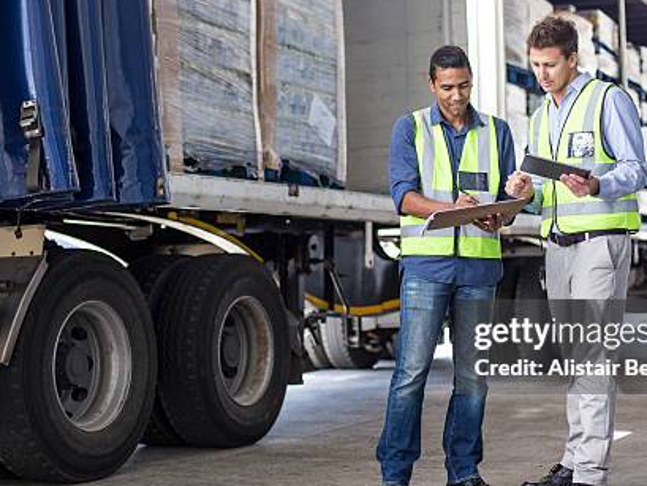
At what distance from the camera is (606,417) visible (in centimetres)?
508

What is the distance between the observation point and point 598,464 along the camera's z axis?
199 inches

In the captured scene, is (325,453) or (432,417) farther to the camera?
(432,417)

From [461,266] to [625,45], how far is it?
8.59 meters

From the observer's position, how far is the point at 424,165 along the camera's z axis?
546 centimetres

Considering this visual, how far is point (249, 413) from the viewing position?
7.56 m

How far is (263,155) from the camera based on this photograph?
24.2 ft

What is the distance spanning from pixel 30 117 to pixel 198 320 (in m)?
2.07

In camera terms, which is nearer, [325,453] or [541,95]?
[325,453]

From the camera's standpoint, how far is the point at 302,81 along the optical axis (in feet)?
25.8

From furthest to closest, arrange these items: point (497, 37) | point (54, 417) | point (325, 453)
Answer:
point (497, 37) > point (325, 453) > point (54, 417)

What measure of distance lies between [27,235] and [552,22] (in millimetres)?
2365

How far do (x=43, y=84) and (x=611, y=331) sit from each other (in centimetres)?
224

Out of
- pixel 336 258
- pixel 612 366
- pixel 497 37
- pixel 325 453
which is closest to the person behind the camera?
pixel 612 366

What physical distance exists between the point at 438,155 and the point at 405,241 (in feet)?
1.13

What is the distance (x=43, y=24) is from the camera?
539 centimetres

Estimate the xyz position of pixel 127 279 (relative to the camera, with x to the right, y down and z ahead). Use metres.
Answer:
(-0.87, 0.16, 6.53)

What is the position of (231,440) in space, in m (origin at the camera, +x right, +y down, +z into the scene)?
(-0.46, 1.00, 7.41)

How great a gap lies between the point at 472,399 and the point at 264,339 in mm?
2528

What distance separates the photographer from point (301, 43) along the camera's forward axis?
7.88m

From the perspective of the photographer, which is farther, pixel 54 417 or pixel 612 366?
pixel 54 417

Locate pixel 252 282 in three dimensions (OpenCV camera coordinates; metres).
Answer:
(-0.37, 0.21, 7.68)

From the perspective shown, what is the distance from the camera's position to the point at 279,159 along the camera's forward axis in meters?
7.52
